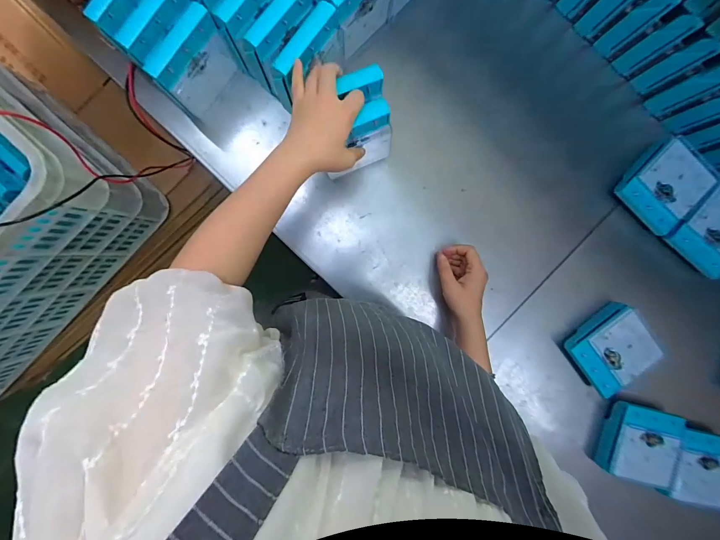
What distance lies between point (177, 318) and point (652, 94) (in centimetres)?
70.3

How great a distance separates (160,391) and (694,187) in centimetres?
70.2

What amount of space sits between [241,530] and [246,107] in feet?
1.657

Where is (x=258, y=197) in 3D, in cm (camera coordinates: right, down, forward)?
(-10.3, -7.4, 32.7)

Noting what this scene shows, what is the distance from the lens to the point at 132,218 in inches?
23.99

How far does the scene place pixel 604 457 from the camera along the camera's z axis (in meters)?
0.509

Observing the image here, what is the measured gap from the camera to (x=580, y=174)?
52.4 centimetres

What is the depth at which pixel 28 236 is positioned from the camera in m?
0.447

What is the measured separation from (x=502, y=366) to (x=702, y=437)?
31.9cm

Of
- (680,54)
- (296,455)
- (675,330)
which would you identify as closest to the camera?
(296,455)

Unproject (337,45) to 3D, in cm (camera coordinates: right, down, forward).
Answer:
(-3.0, -29.2, 41.7)

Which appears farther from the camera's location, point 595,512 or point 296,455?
point 595,512

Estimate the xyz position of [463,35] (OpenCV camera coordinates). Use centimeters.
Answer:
(17.8, -40.5, 55.5)

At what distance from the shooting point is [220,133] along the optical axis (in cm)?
47.8

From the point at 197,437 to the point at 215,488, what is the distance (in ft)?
0.084

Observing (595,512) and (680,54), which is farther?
(595,512)

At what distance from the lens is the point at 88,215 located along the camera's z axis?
0.510m

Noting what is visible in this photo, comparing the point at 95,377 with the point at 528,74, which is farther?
the point at 528,74

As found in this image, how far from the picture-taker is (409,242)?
497 mm

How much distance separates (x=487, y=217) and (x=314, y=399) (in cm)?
52.3

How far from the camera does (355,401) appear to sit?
0.664ft

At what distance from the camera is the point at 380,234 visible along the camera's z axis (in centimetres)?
49.4

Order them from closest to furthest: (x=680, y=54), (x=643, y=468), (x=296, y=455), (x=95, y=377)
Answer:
(x=296, y=455) < (x=95, y=377) < (x=680, y=54) < (x=643, y=468)
